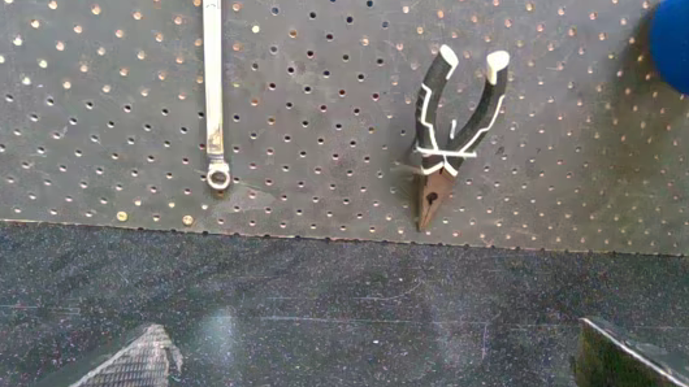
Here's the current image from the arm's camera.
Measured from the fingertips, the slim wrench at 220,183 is 26.9 centimeters away.
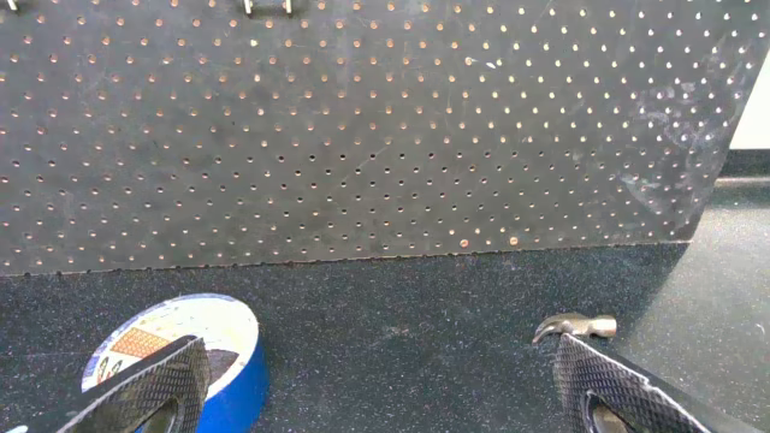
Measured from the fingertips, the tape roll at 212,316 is 20.9 centimeters away.
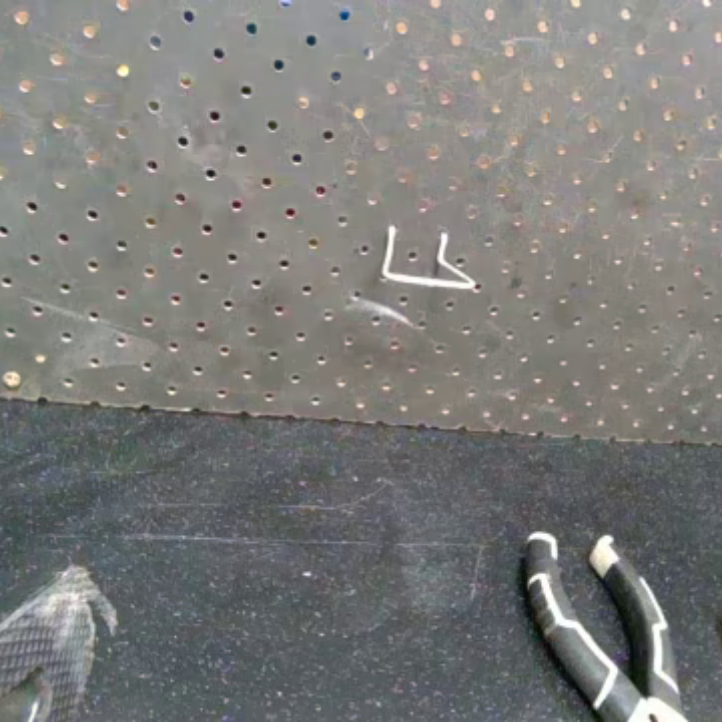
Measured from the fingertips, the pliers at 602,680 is 19.6 centimeters away.
